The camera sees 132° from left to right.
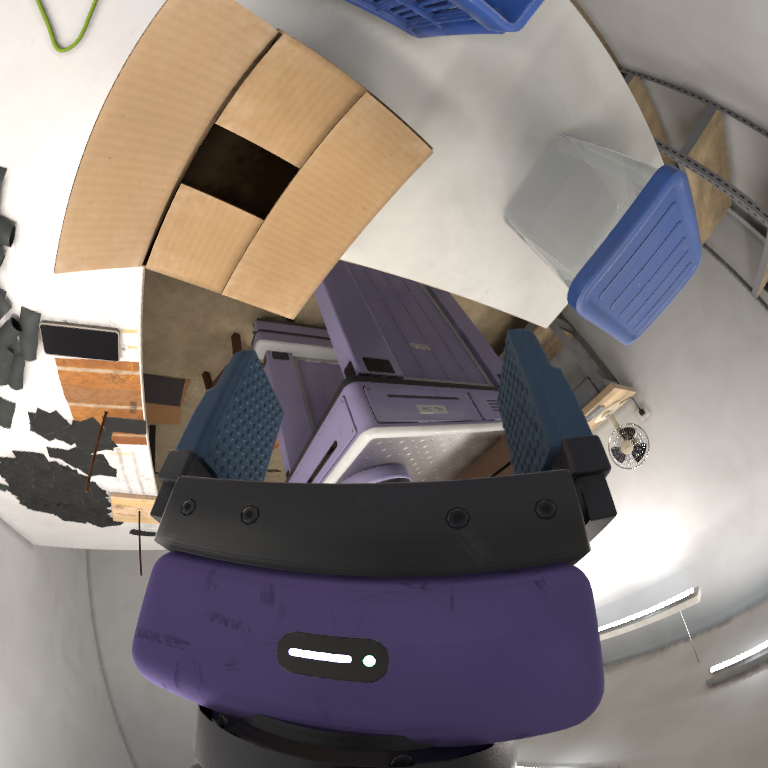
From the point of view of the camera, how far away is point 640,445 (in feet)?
4.784

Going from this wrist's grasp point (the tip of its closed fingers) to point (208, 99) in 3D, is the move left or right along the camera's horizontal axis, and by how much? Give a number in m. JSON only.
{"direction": "left", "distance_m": 0.131}

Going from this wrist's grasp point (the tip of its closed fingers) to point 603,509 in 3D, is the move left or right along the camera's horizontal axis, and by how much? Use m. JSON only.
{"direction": "right", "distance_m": 0.050}

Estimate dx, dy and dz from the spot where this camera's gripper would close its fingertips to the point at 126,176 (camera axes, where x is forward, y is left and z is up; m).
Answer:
(0.033, 0.193, 0.153)

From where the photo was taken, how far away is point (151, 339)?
49.74 inches

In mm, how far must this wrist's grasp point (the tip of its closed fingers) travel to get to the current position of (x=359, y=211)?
238

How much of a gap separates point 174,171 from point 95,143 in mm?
80

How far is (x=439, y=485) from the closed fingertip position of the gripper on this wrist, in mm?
71

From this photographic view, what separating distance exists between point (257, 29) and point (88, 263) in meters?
0.230

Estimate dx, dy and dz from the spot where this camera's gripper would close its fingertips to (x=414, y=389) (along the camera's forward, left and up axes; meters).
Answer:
(0.615, -0.069, -0.015)

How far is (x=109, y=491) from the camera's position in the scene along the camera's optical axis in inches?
30.46

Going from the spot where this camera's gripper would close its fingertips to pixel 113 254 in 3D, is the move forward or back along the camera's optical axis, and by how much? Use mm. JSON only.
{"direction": "forward", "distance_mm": 79}

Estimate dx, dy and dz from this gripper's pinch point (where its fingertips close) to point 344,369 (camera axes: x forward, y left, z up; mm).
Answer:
(618, 88, 30)

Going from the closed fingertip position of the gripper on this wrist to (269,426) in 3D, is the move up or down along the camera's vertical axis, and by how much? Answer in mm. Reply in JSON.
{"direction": "down", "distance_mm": 21}

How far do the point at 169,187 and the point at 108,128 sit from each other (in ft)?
0.284

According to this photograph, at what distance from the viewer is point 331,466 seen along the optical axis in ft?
2.311

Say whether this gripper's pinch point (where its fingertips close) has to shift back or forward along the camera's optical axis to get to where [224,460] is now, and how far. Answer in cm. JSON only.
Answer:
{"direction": "back", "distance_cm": 3.4}

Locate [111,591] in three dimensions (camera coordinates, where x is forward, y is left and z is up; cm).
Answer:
(159.5, 208.6, -158.9)

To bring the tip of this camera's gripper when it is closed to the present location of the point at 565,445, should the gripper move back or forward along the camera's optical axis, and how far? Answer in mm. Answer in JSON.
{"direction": "back", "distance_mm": 58}

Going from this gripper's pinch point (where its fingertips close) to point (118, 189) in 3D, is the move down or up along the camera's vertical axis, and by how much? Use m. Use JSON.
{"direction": "up", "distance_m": 0.145}
